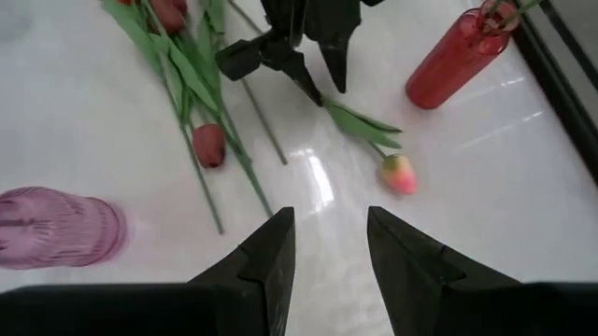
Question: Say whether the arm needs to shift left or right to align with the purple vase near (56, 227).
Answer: left

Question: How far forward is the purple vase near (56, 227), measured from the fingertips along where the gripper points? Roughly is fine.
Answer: 0.09m

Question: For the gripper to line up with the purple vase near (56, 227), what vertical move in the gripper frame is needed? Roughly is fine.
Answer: down 0.06m

